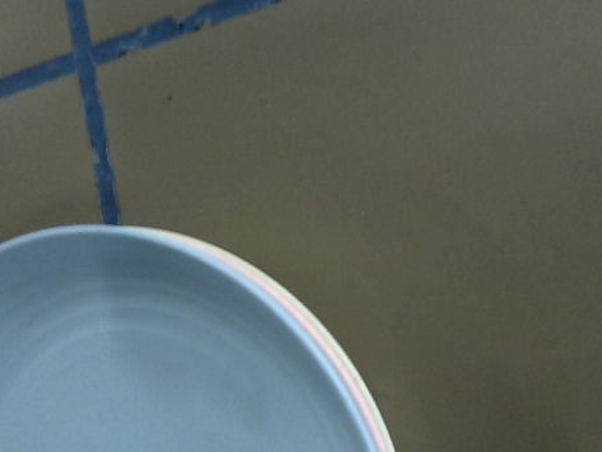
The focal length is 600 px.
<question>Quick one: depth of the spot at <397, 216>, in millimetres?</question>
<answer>228 millimetres.</answer>
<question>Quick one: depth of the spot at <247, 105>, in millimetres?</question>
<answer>251 millimetres.</answer>
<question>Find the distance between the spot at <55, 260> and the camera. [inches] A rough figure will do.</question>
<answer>10 inches.</answer>
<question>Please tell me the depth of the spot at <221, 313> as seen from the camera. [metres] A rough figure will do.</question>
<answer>0.24 metres.</answer>
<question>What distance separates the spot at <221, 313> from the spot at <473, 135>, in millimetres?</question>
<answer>116 millimetres.</answer>
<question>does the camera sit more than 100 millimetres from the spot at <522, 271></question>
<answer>Yes.</answer>
